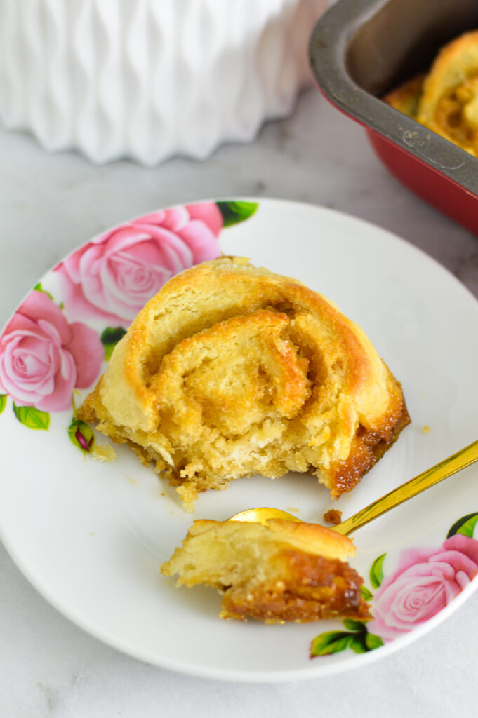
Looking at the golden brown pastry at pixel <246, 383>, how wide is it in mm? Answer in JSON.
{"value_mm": 78}
